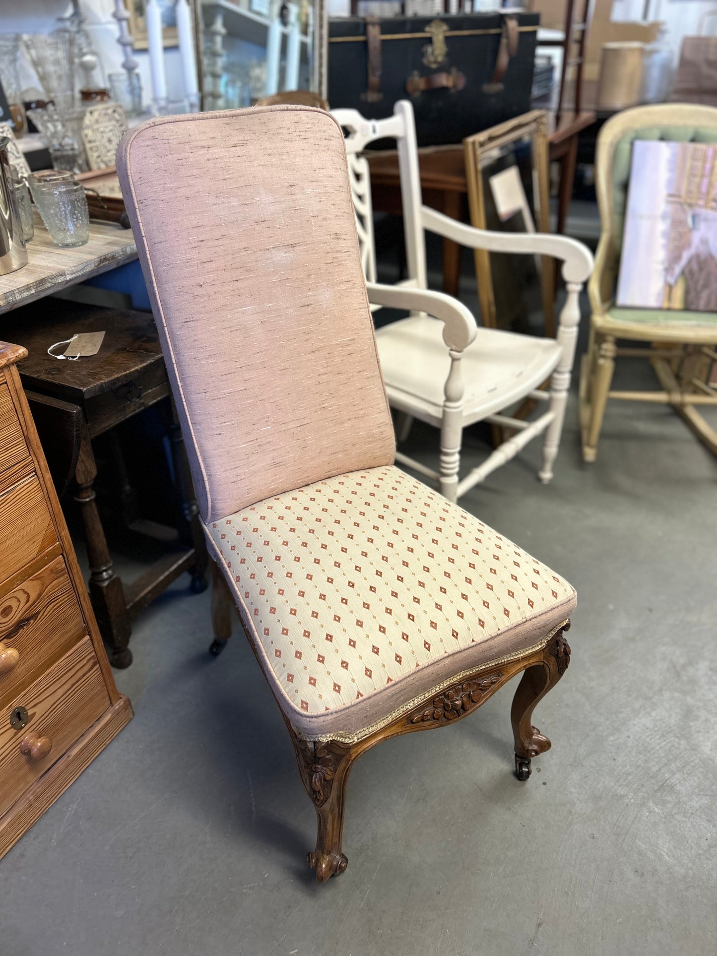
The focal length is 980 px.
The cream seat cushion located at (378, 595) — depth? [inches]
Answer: 52.3 in
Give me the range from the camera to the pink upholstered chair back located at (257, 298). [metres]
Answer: 1.428 m
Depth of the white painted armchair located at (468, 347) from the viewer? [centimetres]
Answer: 193.8 cm
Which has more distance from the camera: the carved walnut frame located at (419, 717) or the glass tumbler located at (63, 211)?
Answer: the glass tumbler
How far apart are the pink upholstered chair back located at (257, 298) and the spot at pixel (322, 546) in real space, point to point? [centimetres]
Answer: 37.1 cm
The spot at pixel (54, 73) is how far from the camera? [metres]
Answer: 2.000 m
